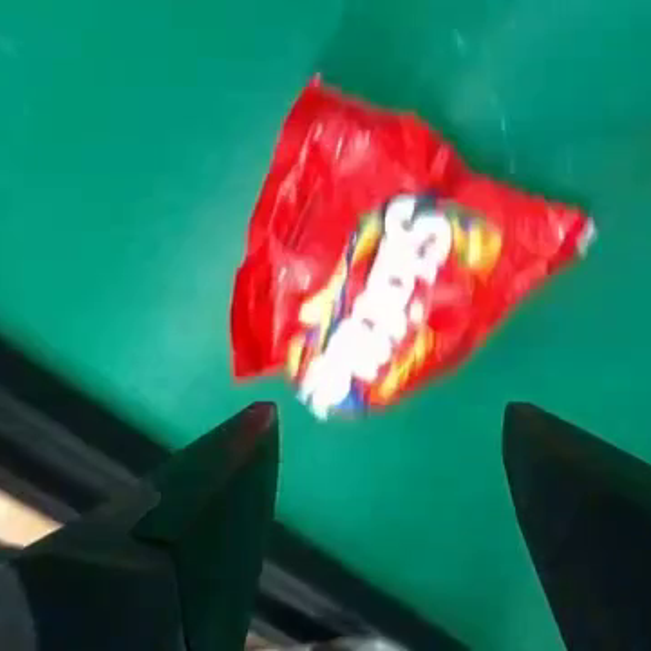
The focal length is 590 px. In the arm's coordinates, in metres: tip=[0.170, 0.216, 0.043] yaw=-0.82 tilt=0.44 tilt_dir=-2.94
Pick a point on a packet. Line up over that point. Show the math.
Packet: pixel (387, 272)
Going straight down, the gripper lands at: (421, 338)
Error right in the picture ≈ -0.010 m
Error up in the picture ≈ 0.013 m
Picture right, in the arm's axes = (cos(yaw), sin(yaw)) = (cos(-0.82), sin(-0.82)) = (0.682, -0.731)
Picture up, in the arm's axes = (-sin(yaw), cos(yaw)) = (0.731, 0.682)
Move = error right × picture right + error up × picture up = -0.010 × (0.682, -0.731) + 0.013 × (0.731, 0.682) = (0.003, 0.016) m
Goal = tip + move = (0.170, 0.216) + (0.003, 0.016) = (0.173, 0.232) m
Distance to move = √(0.003² + 0.016²) = 0.016 m
Lined up before the move (within 0.02 m)? 0.016 < 0.02, so yes
